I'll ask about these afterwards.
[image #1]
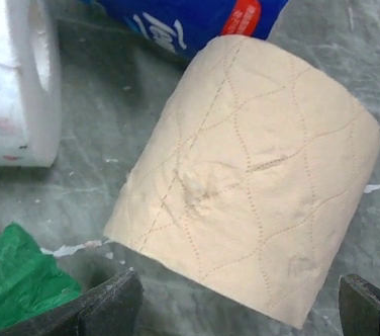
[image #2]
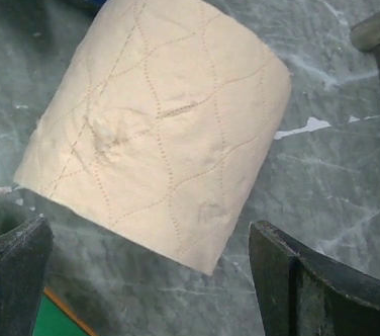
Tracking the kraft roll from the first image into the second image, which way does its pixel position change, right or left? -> Left
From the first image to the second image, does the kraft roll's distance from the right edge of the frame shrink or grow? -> Grow
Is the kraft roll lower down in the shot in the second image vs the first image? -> No
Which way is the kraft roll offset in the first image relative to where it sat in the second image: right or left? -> Right
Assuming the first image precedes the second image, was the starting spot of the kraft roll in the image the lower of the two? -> Yes
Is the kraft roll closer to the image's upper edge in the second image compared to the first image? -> Yes
